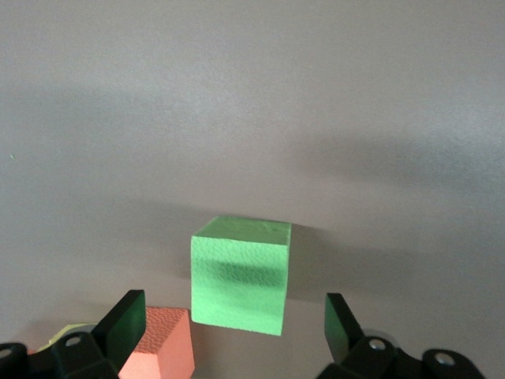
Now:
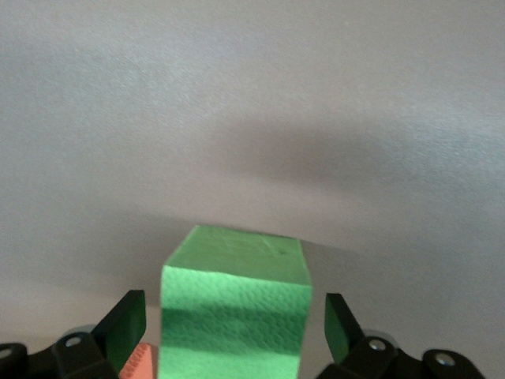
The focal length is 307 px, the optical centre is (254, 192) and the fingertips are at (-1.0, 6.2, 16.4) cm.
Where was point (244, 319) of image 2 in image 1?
[244, 270]
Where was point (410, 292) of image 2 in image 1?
[378, 261]
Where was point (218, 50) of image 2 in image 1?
[224, 92]
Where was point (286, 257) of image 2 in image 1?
[276, 232]
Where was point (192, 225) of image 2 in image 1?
[213, 216]
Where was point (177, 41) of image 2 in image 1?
[196, 88]
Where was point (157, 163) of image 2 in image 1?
[187, 173]
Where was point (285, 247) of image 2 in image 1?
[278, 227]
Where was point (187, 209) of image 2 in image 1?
[209, 204]
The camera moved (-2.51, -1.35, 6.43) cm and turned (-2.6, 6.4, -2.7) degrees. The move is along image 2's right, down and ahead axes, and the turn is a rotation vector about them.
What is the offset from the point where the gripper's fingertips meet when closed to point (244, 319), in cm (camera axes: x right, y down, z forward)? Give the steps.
In image 1: (244, 270)
Lens distortion: small
Corrected for the turn = (244, 270) rotated by (2.6, -6.4, 2.7) degrees = (206, 255)
Disparity in y = 255 - 319 = -64 px
Pixels from centre = 255 - 192 = 63 px
Depth = (focal length × move down - pixels from centre × move ahead) / disparity = (307 × (-1.35) - 63 × 6.43) / (-64) = (-414.45 - 405.09) / (-64) = -819.54 / (-64) = 12.8 cm
Right of the camera = (x - centre x) × depth / focal length = (244 - 254) × 12.8 / 307 = -0.4 cm
Down from the camera = (y - centre y) × depth / focal length = (319 - 192) × 12.8 / 307 = 5.3 cm
From the fingertips = (right, down, depth) - fingertips = (-0.4, 5.3, 12.8) - (-1.0, 6.2, 16.4) = (0.6, -0.9, -3.6) cm
Would the fingertips close on that exact spot? maybe
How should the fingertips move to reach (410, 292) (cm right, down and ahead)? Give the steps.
In image 1: (378, 261)
Lens distortion: small
Corrected for the turn = (378, 261) rotated by (2.6, -6.4, 2.7) degrees = (336, 249)
Disparity in x = 336 - 410 = -74 px
Pixels from centre = 336 - 254 = 82 px
Depth = (focal length × move right - pixels from centre × move ahead) / disparity = (307 × (-2.51) - 82 × 6.43) / (-74) = (-770.57 - 527.26) / (-74) = -1297.83 / (-74) = 17.5 cm
Right of the camera = (x - centre x) × depth / focal length = (410 - 254) × 17.5 / 307 = 8.9 cm
Down from the camera = (y - centre y) × depth / focal length = (292 - 192) × 17.5 / 307 = 5.7 cm
From the fingertips = (right, down, depth) - fingertips = (8.9, 5.7, 17.5) - (-1.0, 6.2, 16.4) = (9.9, -0.5, 1.1) cm
Would the fingertips close on that exact spot? no
